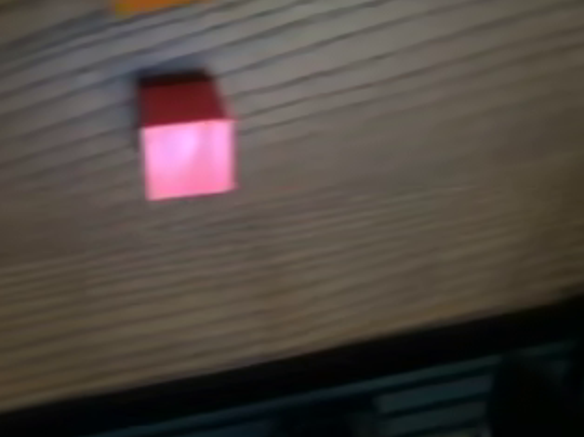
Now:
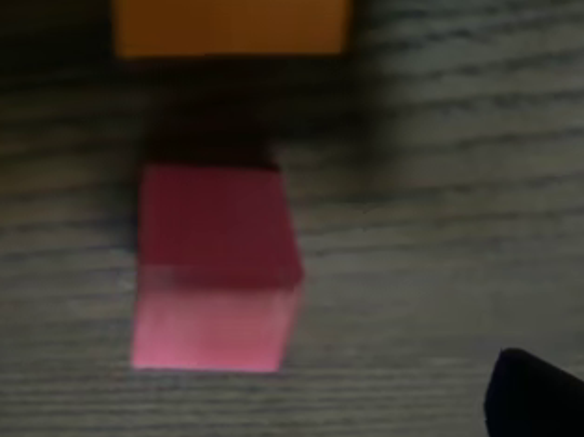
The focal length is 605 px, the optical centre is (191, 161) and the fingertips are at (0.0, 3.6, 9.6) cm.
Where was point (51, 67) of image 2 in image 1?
[77, 38]
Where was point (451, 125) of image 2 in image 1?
[305, 34]
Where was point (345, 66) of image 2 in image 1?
[232, 10]
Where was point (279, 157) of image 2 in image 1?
[214, 71]
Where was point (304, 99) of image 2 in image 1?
[217, 33]
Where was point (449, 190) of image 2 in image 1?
[319, 75]
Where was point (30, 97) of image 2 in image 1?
[68, 58]
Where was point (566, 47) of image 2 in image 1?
out of view
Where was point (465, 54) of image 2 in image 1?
out of view
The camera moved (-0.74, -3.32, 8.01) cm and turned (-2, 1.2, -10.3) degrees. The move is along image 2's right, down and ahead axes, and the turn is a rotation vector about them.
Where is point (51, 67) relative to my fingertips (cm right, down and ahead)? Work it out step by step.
In image 1: (77, 38)
Lens distortion: small
With the camera's turn undone = (77, 38) rotated by (2, -1.2, 10.3) degrees = (89, -4)
Disparity in y = -4 - 67 = -71 px
Pixels from centre = -4 - 161 = -165 px
Depth = (focal length × move down - pixels from centre × move ahead) / disparity = (605 × (-3.32) - (-165) × 8.01) / (-71) = (-2008.6 - (-1321.65)) / (-71) = -686.95 / (-71) = 9.7 cm
Right of the camera = (x - centre x) × depth / focal length = (51 - 191) × 9.7 / 605 = -2.2 cm
Down from the camera = (y - centre y) × depth / focal length = (67 - 161) × 9.7 / 605 = -1.5 cm
From the fingertips = (right, down, depth) - fingertips = (-2.2, -1.5, 9.7) - (0.0, 3.6, 9.6) = (-2.2, -5.1, 0.1) cm
If I closed now, would that point be between the fingertips? no
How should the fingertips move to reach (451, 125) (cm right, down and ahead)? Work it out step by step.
In image 1: (305, 34)
Lens distortion: small
With the camera's turn undone = (305, 34) rotated by (2, -1.2, 10.3) degrees = (316, 34)
Disparity in x = 316 - 451 = -135 px
Pixels from centre = 316 - 191 = 125 px
Depth = (focal length × move right - pixels from centre × move ahead) / disparity = (605 × (-0.74) - 125 × 8.01) / (-135) = (-447.7 - 1001.25) / (-135) = -1448.95 / (-135) = 10.7 cm
Right of the camera = (x - centre x) × depth / focal length = (451 - 191) × 10.7 / 605 = 4.6 cm
Down from the camera = (y - centre y) × depth / focal length = (125 - 161) × 10.7 / 605 = -0.6 cm
From the fingertips = (right, down, depth) - fingertips = (4.6, -0.6, 10.7) - (0.0, 3.6, 9.6) = (4.6, -4.2, 1.1) cm
If I closed now, would that point be between the fingertips? no
